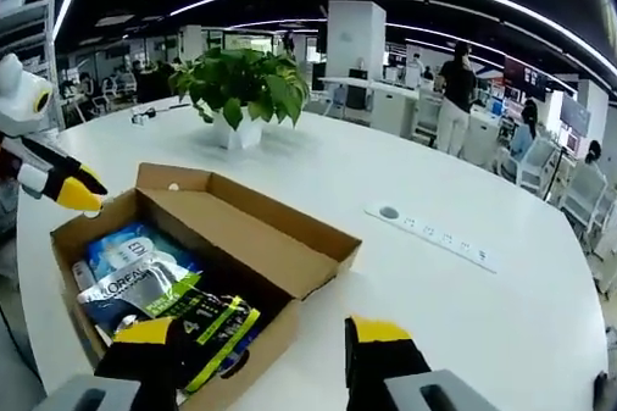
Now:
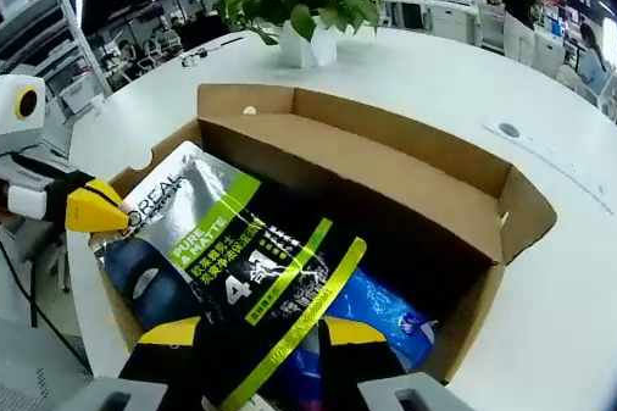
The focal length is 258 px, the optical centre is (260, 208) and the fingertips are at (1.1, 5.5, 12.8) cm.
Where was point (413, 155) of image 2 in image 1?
[287, 232]
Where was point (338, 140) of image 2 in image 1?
[229, 219]
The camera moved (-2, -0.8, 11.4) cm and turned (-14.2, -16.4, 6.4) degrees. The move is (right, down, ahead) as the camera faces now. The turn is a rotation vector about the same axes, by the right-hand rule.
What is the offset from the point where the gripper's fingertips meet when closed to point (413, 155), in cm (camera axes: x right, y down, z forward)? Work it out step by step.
Same point in image 1: (287, 232)
Lens distortion: too large to triangulate
Depth ≈ 23.6 cm
Right of the camera ≈ 16.3 cm
Down from the camera ≈ -5.6 cm
From the fingertips = (right, down, depth) - fingertips = (16.3, -5.6, 23.6) - (1.1, 5.5, 12.8) = (15.2, -11.1, 10.8) cm
Between the fingers? no
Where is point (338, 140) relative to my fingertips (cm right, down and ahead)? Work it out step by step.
Same point in image 1: (229, 219)
Lens distortion: too large to triangulate
Depth ≈ 23.8 cm
Right of the camera ≈ 7.6 cm
Down from the camera ≈ -6.6 cm
From the fingertips = (right, down, depth) - fingertips = (7.6, -6.6, 23.8) - (1.1, 5.5, 12.8) = (6.5, -12.1, 11.0) cm
Between the fingers? no
